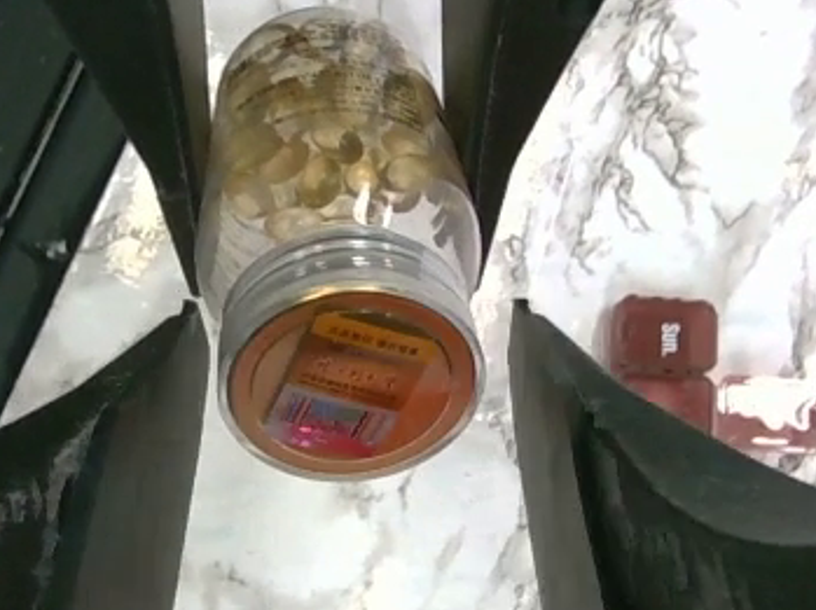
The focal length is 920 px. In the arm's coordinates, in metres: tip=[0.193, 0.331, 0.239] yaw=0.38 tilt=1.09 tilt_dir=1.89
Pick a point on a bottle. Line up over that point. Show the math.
Bottle: pixel (335, 220)
Going straight down, the gripper lands at: (354, 341)
Offset right in the image ≈ -0.004 m
Offset up in the image ≈ 0.017 m
Image right, in the arm's axes = (cos(yaw), sin(yaw)) = (cos(0.38), sin(0.38)) = (0.929, 0.371)
Image up, in the arm's axes = (-sin(yaw), cos(yaw)) = (-0.371, 0.929)
Move = offset right * image right + offset up * image up = -0.004 * (0.929, 0.371) + 0.017 * (-0.371, 0.929) = (-0.010, 0.014) m
Goal = tip + move = (0.193, 0.331) + (-0.010, 0.014) = (0.183, 0.345) m
Distance to move = sqrt((-0.010)^2 + 0.014^2) = 0.017 m
Lined up already (within 0.02 m)? 0.017 < 0.02, so yes
